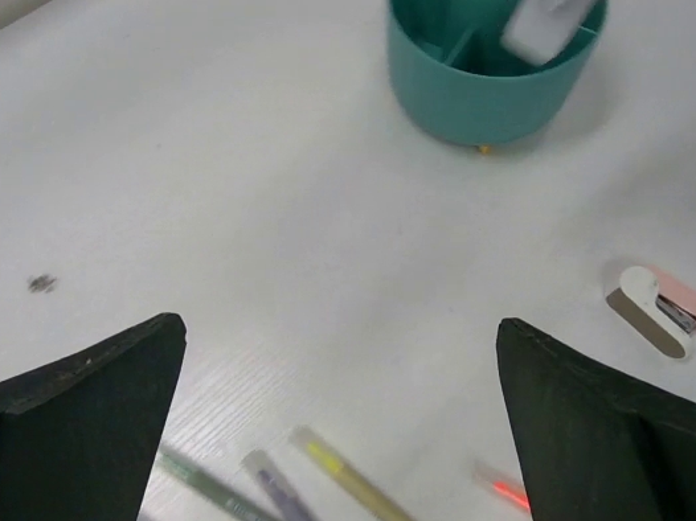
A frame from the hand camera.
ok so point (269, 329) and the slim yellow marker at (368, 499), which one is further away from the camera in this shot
Point (269, 329) is the more distant one.

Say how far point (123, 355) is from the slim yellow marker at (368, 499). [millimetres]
245 mm

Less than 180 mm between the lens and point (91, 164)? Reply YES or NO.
NO

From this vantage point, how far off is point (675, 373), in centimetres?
Around 33.5 cm.

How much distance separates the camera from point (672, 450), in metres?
It's about 0.065 m away.

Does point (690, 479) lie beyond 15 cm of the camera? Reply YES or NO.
NO

